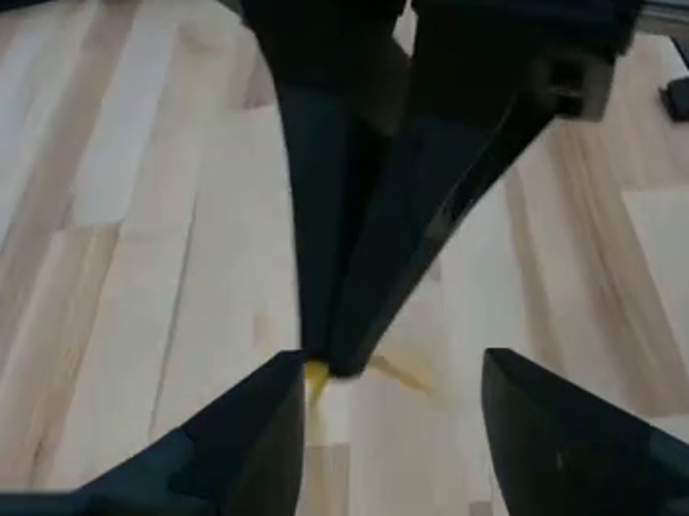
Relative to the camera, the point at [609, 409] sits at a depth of eight centimetres.
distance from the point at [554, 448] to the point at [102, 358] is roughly twenty-seven centimetres
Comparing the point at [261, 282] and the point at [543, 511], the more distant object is the point at [261, 282].
